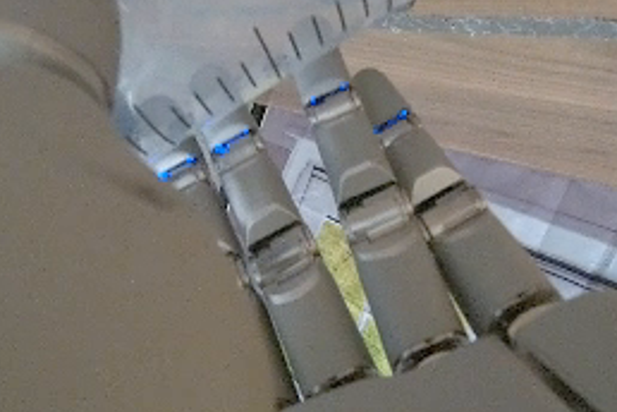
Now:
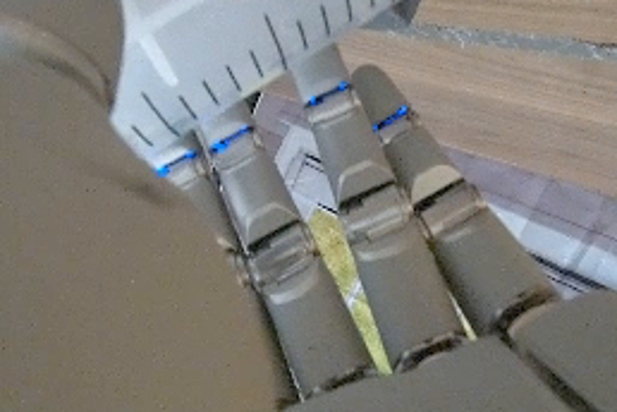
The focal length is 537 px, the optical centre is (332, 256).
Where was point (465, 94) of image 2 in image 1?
[477, 92]
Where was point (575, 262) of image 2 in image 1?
[603, 266]
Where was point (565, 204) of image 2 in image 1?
[589, 206]
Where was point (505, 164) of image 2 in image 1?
[522, 165]
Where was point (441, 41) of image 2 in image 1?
[449, 34]
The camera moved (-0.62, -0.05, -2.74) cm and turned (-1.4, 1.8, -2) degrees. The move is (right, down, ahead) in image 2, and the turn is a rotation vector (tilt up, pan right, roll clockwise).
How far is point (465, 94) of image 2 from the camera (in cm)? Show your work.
Same point in image 1: (477, 92)
Lens distortion: small, but non-square pixels can throw off triangulation
Depth ~ 44.1 cm
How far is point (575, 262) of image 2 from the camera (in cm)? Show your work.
Same point in image 1: (603, 266)
Lens distortion: small
With the camera's turn undone = (603, 266) rotated by (1.4, -1.8, 2) degrees = (582, 262)
Parallax in x = 582 - 575 = 7 px, too small to triangulate
Depth ~ 51.3 cm
